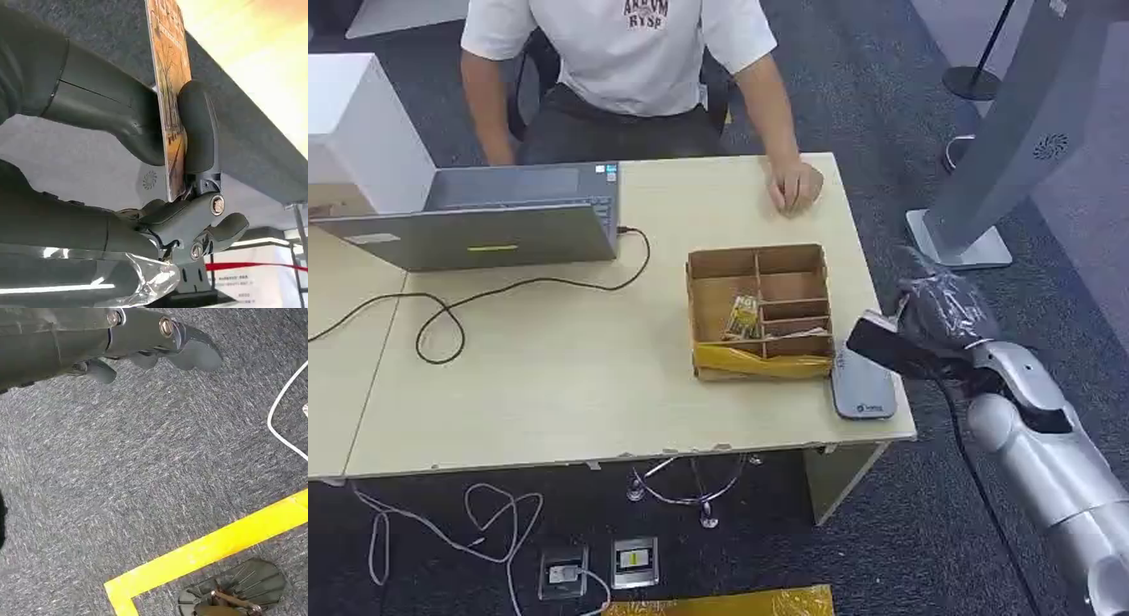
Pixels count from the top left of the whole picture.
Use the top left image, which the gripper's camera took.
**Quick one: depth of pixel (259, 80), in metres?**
0.306

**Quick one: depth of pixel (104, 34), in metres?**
1.159

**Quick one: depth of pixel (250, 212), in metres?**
3.844

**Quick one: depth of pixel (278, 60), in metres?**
0.280

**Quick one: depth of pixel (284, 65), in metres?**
0.286

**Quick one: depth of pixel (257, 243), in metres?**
4.702

